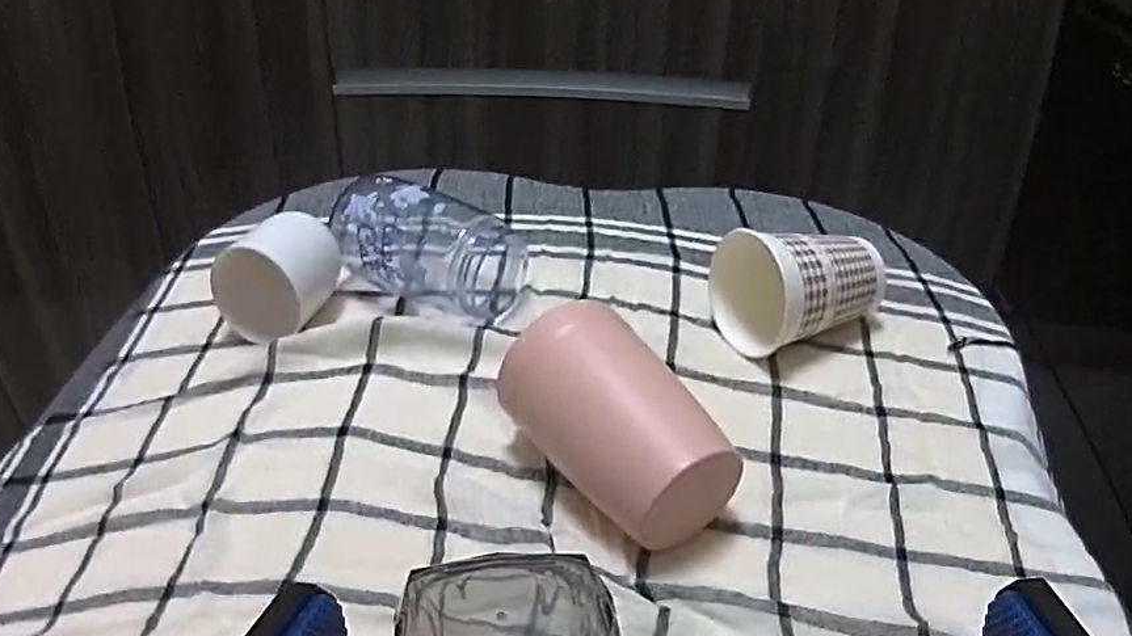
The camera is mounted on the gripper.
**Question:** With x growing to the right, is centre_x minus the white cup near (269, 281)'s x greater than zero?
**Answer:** Yes.

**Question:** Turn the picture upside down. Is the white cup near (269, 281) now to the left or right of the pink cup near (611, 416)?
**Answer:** Right.

